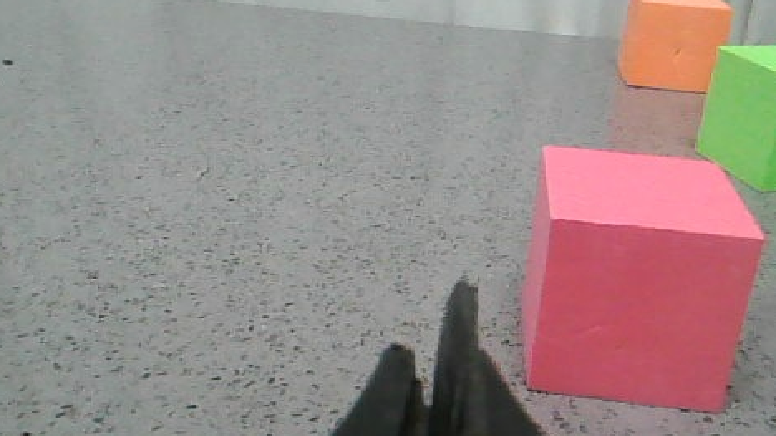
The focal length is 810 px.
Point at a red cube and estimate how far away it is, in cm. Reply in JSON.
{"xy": [647, 242], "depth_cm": 23.0}
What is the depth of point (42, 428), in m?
0.222
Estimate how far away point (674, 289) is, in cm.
23.6
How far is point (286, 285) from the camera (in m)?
0.299
